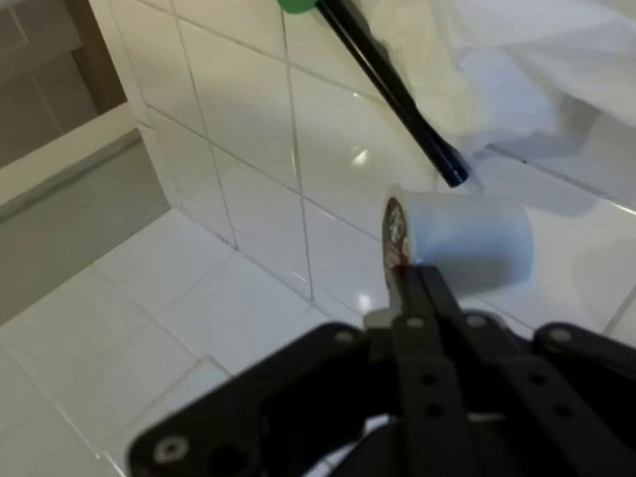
[request] What is the range offset of the spot at x=353, y=72 behind the spot at x=459, y=264? Give it in meters. No need to be exact.
[reply] approx. 0.11 m
[request] How far does the spot at x=353, y=72 sit from the spot at x=172, y=97? Give it in meters. No need to be exact.
[reply] approx. 0.22 m
[request] What's the distance from my viewpoint to the spot at x=412, y=76? Give it in meters. No need to be exact.
[reply] approx. 0.24 m
[request] Give me the range from the camera to the spot at x=172, y=97. Give it in meters. No need to be exact.
[reply] approx. 0.45 m
